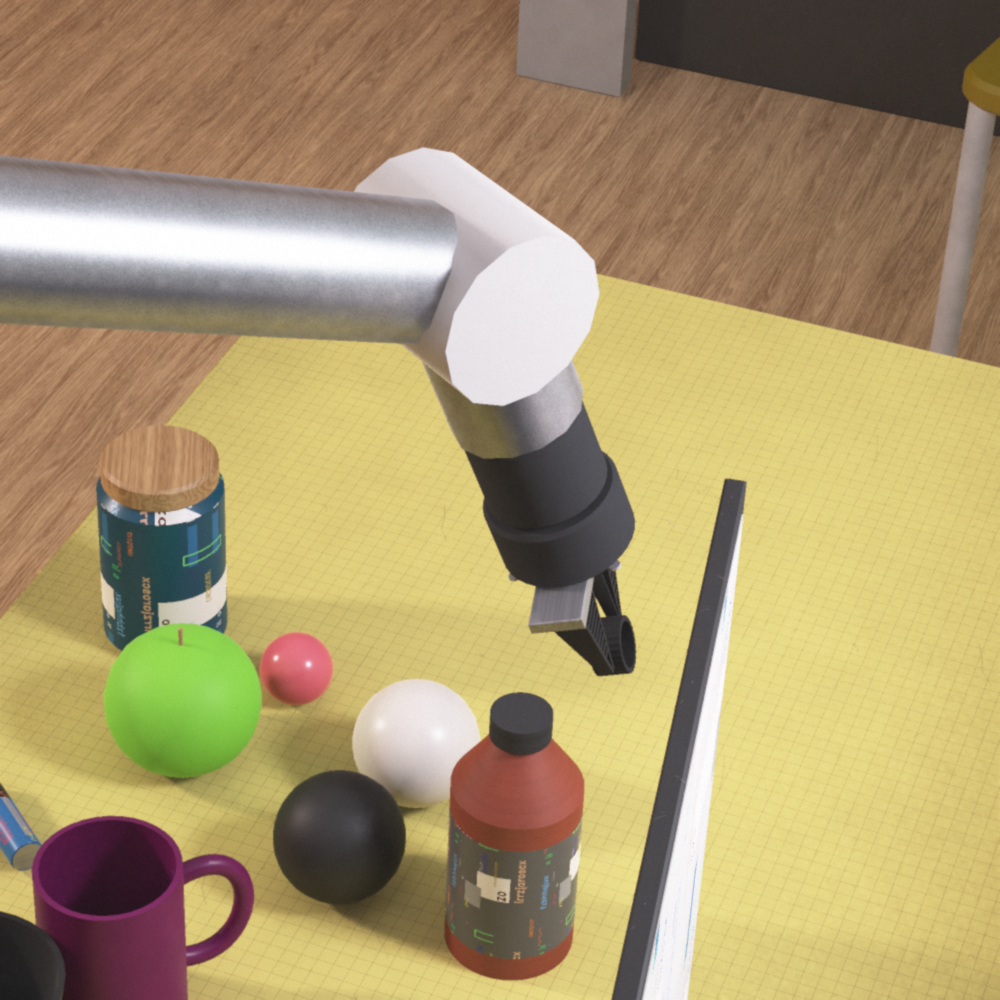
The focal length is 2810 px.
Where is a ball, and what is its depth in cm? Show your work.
Location: (339, 837)
Endpoints: (339, 770), (339, 904)
Size in the image = 904 − 770 = 134 px
Actual size ≈ 6.6 cm
Depth = focal length × actual size / size in the image = 2810 × 6.6 / 134 = 138.4 cm
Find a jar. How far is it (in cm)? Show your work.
Location: (161, 533)
Endpoints: (156, 425), (167, 624)
Size in the image = √((167 − 156)² + (624 − 425)²) = 199 px
Actual size ≈ 10.9 cm
Depth = focal length × actual size / size in the image = 2810 × 10.9 / 199 = 153.9 cm
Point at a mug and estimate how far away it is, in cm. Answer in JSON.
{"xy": [122, 883], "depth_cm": 134.3}
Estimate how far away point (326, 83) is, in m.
3.64
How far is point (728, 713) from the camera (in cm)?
154.5
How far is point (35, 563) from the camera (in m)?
2.80
